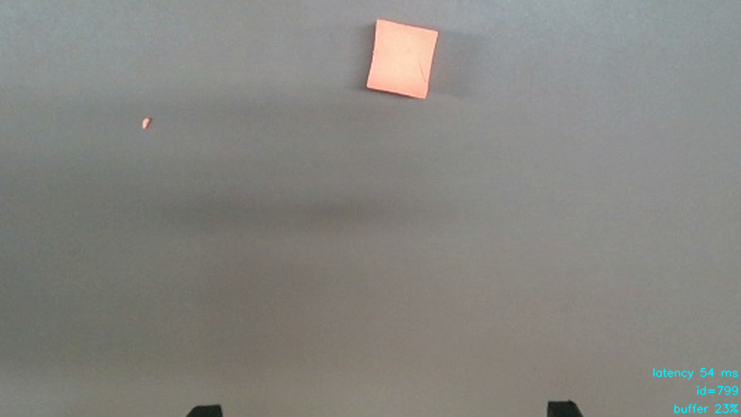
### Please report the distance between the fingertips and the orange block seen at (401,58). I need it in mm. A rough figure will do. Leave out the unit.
441

